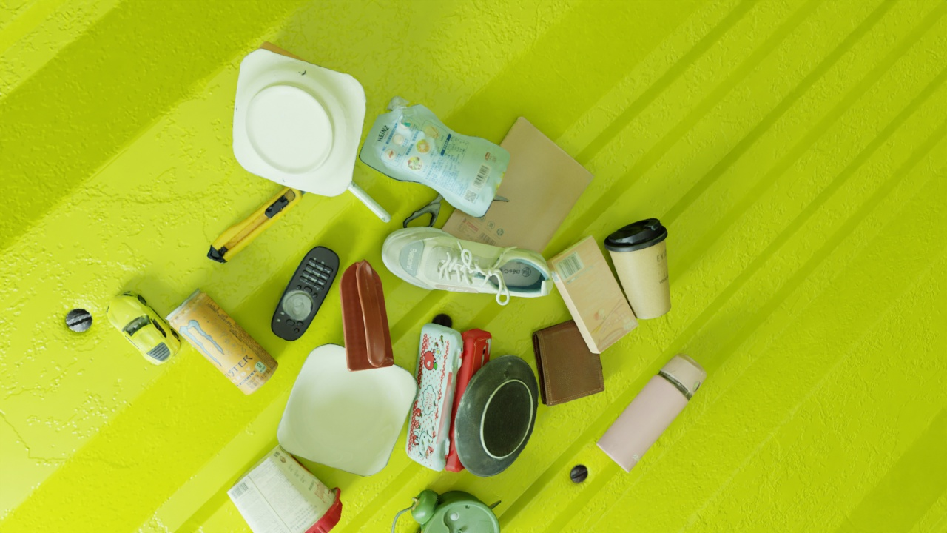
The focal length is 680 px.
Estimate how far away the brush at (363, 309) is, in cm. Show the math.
Opposite edges: (357, 261), (371, 369)
Real size across the view ≈ 14.5 cm
Size in the image = √((371 − 357)² + (369 − 261)²) = 109 px
Distance = focal length × real size ÷ size in the image = 680 × 14.5 ÷ 109 = 90.5 cm
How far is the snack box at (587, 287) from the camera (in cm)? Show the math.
Opposite edges: (566, 248), (616, 342)
Real size across the view ≈ 15.8 cm
Size in the image = √((616 − 566)² + (342 − 248)²) = 106 px
Distance = focal length × real size ÷ size in the image = 680 × 15.8 ÷ 106 = 101.4 cm
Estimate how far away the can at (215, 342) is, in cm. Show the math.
Opposite edges: (182, 302), (266, 381)
Real size across the view ≈ 15.0 cm
Size in the image = √((266 − 182)² + (381 − 302)²) = 115 px
Distance = focal length × real size ÷ size in the image = 680 × 15.0 ÷ 115 = 88.7 cm
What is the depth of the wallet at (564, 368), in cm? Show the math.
Opposite edges: (557, 323), (576, 399)
Real size across the view ≈ 11.9 cm
Size in the image = √((576 − 557)² + (399 − 323)²) = 78 px
Distance = focal length × real size ÷ size in the image = 680 × 11.9 ÷ 78 = 103.7 cm
